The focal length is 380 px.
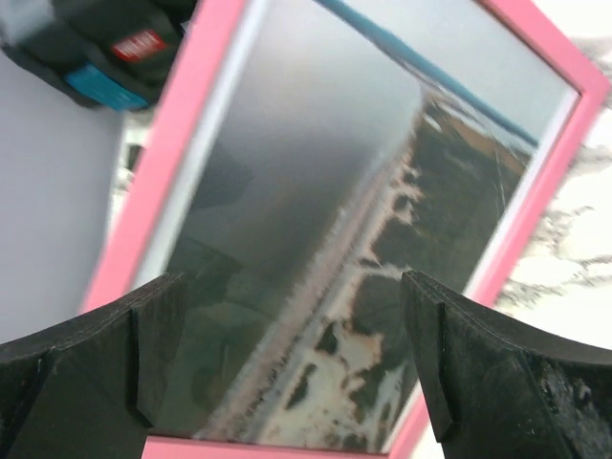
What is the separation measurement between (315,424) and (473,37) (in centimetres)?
33.9

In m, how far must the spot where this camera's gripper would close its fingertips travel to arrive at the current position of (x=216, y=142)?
0.12

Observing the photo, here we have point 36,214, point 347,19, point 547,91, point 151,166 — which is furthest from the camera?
point 36,214

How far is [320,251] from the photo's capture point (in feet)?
0.91

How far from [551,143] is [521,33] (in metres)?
0.11

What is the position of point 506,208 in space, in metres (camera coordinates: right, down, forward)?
(0.182, -0.021, 0.344)

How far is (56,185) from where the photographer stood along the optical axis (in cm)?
63.4

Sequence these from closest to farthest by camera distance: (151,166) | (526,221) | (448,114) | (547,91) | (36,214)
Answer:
(151,166)
(448,114)
(547,91)
(526,221)
(36,214)

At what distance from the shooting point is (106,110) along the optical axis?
69.6 centimetres

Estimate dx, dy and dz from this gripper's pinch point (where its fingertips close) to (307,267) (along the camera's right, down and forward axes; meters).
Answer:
(0.005, 0.007, 0.129)

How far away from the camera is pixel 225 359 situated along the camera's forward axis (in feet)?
0.91

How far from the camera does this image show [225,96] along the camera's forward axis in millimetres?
229

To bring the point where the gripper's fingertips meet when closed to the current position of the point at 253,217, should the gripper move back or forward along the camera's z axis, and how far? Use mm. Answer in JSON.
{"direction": "forward", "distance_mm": 106}

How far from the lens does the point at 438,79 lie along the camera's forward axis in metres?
0.28

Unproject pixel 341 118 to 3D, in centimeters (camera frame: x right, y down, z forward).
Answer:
(2.3, -7.8, 25.7)

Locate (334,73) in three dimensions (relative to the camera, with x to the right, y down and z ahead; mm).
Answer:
(17, -106, 250)

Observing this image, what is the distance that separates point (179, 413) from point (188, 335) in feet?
0.21

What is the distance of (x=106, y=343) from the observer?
9.0cm

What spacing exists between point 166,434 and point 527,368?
11.23 inches

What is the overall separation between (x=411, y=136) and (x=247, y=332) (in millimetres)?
188

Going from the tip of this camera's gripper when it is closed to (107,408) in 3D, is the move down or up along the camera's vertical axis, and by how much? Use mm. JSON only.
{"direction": "down", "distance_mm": 23}

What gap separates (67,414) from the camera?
0.246ft

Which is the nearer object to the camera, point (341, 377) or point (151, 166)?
point (151, 166)

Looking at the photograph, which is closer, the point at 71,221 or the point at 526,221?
the point at 526,221

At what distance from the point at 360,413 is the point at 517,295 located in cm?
19.0

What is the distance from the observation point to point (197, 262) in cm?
24.8

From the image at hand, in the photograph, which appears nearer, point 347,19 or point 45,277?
point 347,19
